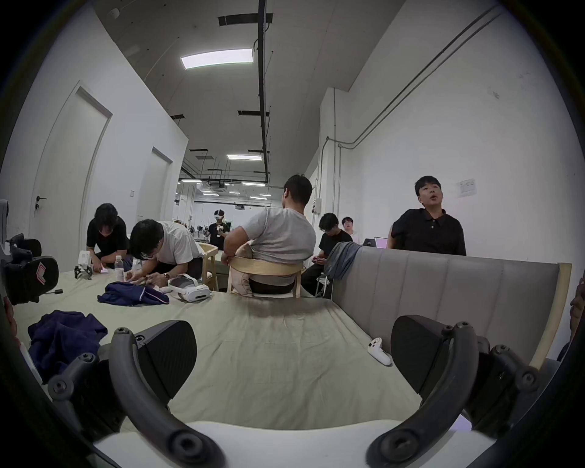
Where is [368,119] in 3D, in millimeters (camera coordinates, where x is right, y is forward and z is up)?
(1666, 3035, 2530)

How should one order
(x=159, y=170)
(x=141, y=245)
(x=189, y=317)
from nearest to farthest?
1. (x=189, y=317)
2. (x=141, y=245)
3. (x=159, y=170)

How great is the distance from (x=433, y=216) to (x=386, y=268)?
2.303 ft

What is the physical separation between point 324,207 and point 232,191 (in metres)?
4.640

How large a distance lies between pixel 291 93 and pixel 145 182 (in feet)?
15.202

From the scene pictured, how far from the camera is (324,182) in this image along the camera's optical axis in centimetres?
411.3

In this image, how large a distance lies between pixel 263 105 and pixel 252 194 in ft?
13.889

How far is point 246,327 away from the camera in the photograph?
63.9cm

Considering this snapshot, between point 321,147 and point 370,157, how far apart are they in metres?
1.880

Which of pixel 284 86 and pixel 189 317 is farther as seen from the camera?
pixel 284 86

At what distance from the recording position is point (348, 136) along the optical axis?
154.22 inches

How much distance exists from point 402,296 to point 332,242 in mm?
1717

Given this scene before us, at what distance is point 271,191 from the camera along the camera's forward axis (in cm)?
727.3

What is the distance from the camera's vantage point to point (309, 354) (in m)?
0.497

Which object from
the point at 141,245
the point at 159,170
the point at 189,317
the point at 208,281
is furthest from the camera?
the point at 159,170

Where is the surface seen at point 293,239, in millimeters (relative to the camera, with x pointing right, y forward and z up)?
(8, 1057, -31)

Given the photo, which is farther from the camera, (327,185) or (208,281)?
(327,185)

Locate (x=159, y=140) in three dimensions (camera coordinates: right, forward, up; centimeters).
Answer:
(-260.6, 239.6, 185.3)

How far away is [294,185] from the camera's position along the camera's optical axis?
1136 millimetres

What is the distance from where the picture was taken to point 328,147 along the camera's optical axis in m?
3.936

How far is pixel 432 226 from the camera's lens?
0.892m

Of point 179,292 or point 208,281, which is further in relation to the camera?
point 208,281

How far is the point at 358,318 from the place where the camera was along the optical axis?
2.374 ft
